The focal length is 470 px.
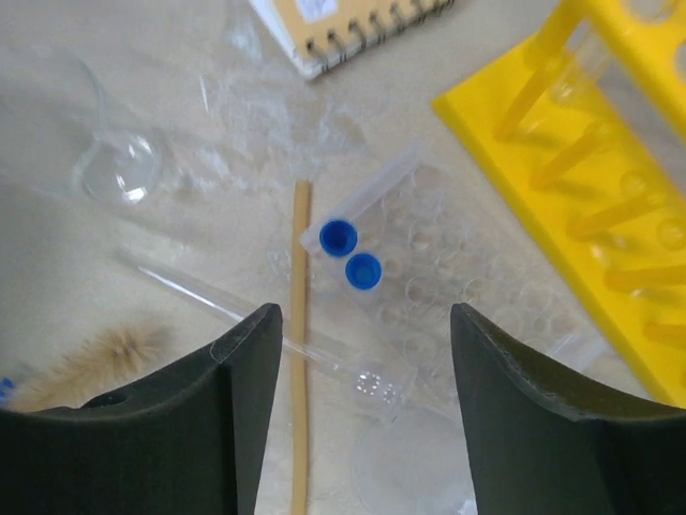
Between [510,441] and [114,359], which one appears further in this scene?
[114,359]

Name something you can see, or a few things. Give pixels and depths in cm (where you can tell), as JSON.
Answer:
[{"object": "yellow rack", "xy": [647, 204], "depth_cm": 17.1}, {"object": "clear tray", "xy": [443, 269]}, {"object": "tabletop", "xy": [36, 279], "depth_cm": 25.5}]

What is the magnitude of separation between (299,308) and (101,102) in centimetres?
15.9

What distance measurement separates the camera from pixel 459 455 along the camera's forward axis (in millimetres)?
236

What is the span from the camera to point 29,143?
26.4 cm

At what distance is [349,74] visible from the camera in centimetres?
26.3

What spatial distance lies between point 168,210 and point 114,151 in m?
0.045

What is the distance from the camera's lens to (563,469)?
2.38 inches

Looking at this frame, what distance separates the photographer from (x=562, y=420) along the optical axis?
6.0 centimetres

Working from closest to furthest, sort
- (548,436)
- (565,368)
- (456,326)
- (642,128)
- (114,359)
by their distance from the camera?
1. (548,436)
2. (565,368)
3. (456,326)
4. (114,359)
5. (642,128)

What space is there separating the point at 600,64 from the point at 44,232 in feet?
0.951

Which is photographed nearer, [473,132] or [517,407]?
[517,407]

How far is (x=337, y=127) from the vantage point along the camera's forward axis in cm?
25.9

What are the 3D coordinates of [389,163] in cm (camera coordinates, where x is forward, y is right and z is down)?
(25.4, 2.6, -5.1)

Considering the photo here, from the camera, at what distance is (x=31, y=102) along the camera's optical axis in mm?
267

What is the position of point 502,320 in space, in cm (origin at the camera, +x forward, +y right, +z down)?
(24.3, 8.5, 3.3)

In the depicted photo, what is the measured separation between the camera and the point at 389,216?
0.252 metres

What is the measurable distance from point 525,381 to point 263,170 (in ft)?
0.670
